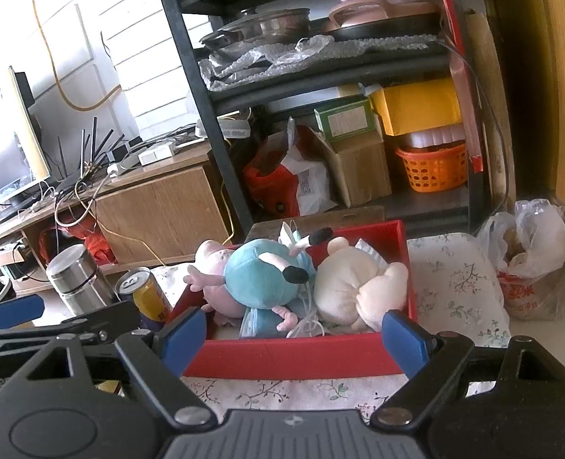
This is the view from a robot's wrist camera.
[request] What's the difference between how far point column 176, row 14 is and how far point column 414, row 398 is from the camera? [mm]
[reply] 534 mm
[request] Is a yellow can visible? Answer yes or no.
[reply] Yes
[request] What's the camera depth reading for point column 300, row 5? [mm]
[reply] 871 mm
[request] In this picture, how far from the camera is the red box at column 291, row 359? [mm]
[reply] 330 mm
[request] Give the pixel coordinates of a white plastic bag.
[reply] column 535, row 260
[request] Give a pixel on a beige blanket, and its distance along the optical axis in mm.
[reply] Not visible
